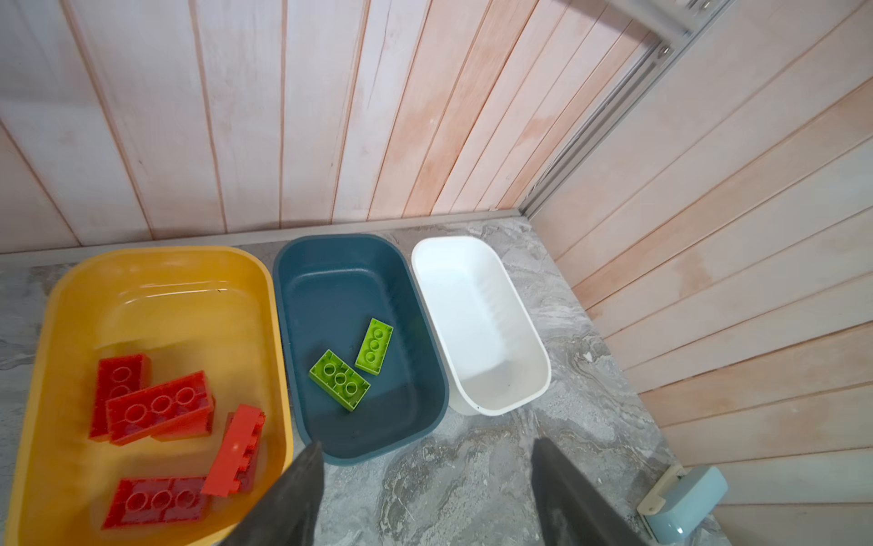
**To reach the red lego located at (241, 440) from the image centre, should the gripper move towards or away from the image's left edge?**
towards

**If something struck the red lego located at (241, 440) on its left as seen in the photo, would the red lego located at (241, 440) move toward the middle or the edge of the frame?**
the middle

**If this image were rotated 180 degrees, which side of the gripper would the lime green lego located at (341, 381) be on, right or left?**
right

